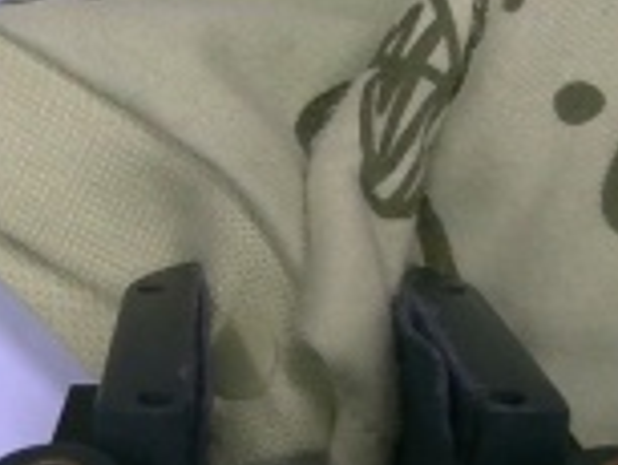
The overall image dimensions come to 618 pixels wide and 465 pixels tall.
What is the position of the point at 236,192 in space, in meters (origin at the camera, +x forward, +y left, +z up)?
(0.102, 0.009, 0.005)

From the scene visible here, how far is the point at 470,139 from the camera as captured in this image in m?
0.119

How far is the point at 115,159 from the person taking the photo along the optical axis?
0.102 meters

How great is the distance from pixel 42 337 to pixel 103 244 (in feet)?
0.042

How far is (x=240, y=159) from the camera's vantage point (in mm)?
102

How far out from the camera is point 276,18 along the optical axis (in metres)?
0.116

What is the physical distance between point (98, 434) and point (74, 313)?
0.026 metres

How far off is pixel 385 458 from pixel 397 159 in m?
0.033

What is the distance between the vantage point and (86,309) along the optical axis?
0.098 metres

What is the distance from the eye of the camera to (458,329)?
8.9 cm

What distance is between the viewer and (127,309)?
9.1 centimetres

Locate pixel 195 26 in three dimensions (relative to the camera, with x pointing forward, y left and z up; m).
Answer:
(0.110, 0.014, 0.025)

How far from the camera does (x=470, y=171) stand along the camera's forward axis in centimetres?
11.9

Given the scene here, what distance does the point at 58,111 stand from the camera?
0.336ft

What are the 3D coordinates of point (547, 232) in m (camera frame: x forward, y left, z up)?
(0.119, -0.031, 0.000)

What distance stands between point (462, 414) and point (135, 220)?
1.77 inches

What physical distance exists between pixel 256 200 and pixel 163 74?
1.9cm

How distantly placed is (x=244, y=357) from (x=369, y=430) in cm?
1.6
